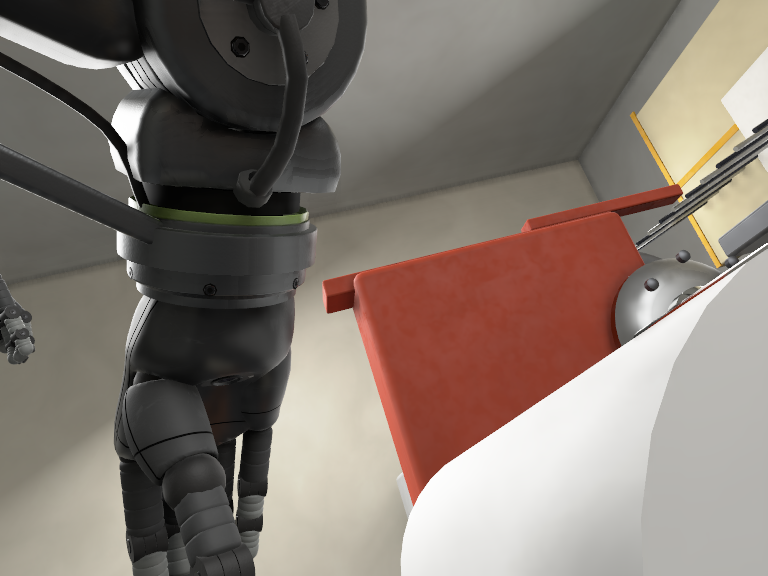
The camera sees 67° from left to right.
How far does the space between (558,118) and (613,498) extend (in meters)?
3.147

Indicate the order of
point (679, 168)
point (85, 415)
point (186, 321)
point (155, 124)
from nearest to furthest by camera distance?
point (155, 124)
point (186, 321)
point (679, 168)
point (85, 415)

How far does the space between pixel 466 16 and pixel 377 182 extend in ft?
3.435

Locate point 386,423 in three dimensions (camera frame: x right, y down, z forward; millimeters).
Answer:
(12, 646, 2788)

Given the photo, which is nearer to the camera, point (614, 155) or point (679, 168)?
point (679, 168)

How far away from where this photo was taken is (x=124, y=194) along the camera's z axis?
8.336 feet

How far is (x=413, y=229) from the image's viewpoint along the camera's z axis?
3226 millimetres

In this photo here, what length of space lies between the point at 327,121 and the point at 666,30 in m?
1.565

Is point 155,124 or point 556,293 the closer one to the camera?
point 155,124

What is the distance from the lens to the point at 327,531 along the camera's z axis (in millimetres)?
2577

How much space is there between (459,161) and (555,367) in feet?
7.079

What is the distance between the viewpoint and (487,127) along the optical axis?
114.80 inches

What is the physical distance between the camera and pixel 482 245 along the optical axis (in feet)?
4.055

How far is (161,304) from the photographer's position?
18.7 cm

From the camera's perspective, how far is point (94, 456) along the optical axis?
2617 millimetres

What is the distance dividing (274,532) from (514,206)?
6.941 feet

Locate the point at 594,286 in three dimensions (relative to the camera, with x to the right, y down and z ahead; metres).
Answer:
(0.438, -0.003, 1.218)

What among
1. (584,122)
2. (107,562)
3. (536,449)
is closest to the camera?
(536,449)

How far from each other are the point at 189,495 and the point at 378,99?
245.8 cm

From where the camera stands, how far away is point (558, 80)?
2.739 metres

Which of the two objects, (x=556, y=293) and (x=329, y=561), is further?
(x=329, y=561)

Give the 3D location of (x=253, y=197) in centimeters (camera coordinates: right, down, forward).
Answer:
(-3.8, -2.6, 17.0)

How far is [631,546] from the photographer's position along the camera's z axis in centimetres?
14.0
